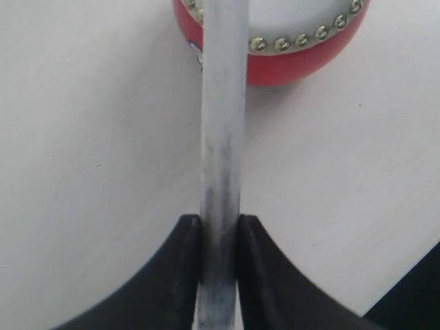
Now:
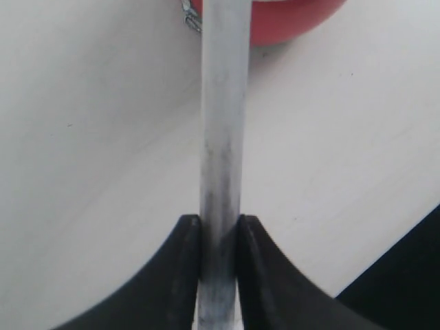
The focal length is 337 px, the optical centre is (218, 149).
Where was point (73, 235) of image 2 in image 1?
[104, 268]
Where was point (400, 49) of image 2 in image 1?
[404, 78]
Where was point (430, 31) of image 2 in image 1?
[432, 60]
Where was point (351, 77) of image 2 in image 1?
[359, 107]
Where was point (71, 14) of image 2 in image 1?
[95, 65]
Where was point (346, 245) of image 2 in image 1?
[365, 270]
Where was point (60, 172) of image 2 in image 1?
[91, 209]
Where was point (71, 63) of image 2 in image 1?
[97, 109]
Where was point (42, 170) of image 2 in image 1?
[74, 208]
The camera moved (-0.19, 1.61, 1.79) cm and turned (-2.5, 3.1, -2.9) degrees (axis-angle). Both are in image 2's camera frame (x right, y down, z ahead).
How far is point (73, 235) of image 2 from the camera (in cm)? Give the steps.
Same point in image 1: (104, 268)
Lens distortion: small
With the camera's turn undone = (104, 268) rotated by (2.5, -3.1, 2.9) degrees = (79, 248)
Parallax in y = 248 − 235 = 13 px
Pixels from centre = 248 − 149 = 99 px
Depth = (focal length × move down − pixels from centre × move ahead) / parallax = (337 × 1.61 − 99 × 1.79) / 13 = (542.57 − 177.21) / 13 = 365.36 / 13 = 28.1 cm
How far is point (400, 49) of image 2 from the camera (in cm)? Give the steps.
Same point in image 1: (404, 78)
Lens distortion: small
With the camera's turn undone = (404, 78) rotated by (2.5, -3.1, 2.9) degrees = (386, 74)
Parallax in y = 74 − 49 = 25 px
Pixels from centre = 74 − 149 = -75 px
Depth = (focal length × move down − pixels from centre × move ahead) / parallax = (337 × 1.61 − (-75) × 1.79) / 25 = (542.57 − (-134.25)) / 25 = 676.82 / 25 = 27.1 cm
